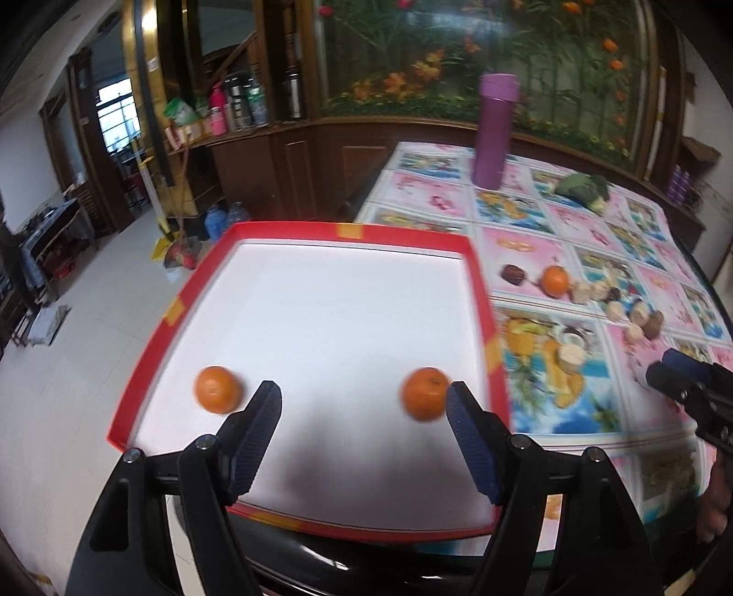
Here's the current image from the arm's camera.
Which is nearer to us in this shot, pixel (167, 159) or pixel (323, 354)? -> pixel (323, 354)
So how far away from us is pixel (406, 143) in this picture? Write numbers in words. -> twenty-four inches
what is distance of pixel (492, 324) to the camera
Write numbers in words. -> eight inches
